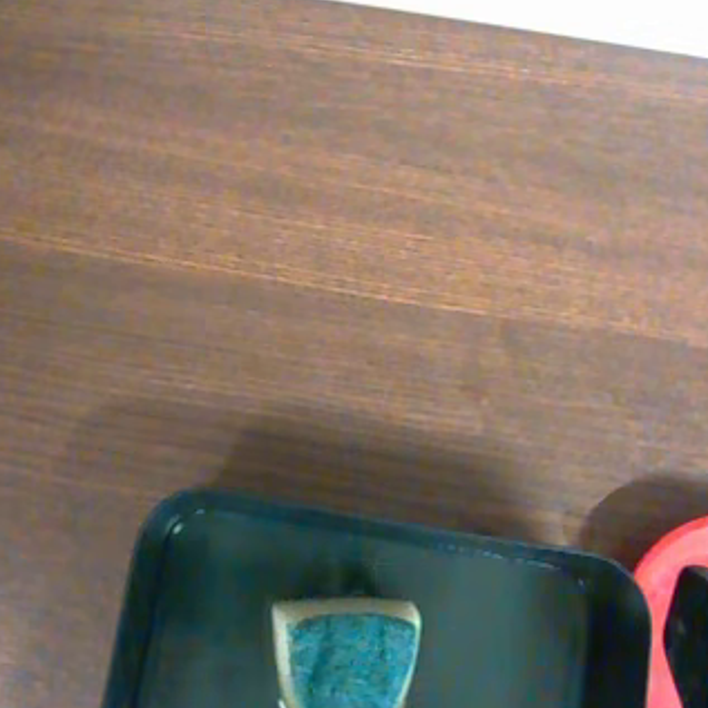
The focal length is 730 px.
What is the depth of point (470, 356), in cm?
32.3
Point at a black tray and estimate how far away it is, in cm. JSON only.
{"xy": [532, 657], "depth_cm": 29.2}
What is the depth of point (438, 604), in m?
0.295
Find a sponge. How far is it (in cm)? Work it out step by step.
Position in the image: (345, 639)
Endpoints: (280, 676), (412, 676)
Apparent size = 412 - 280 = 132 px
True size: about 4.9 cm
Distance = focal length * true size / apparent size = 730 * 4.9 / 132 = 27.1 cm
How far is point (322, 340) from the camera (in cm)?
32.1
